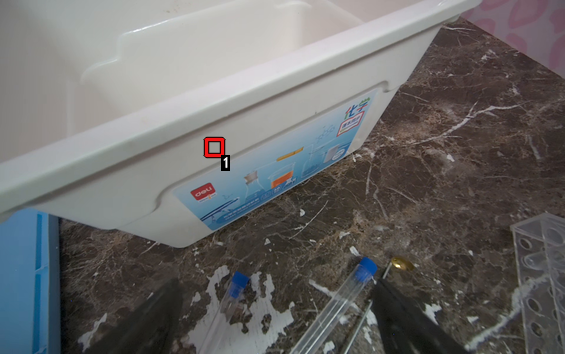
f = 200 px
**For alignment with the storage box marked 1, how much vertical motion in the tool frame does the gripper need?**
Offset is 51 mm up.

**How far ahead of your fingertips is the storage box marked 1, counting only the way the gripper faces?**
That'd be 48 mm.

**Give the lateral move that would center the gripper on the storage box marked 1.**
Best guess: 34 mm to the left.

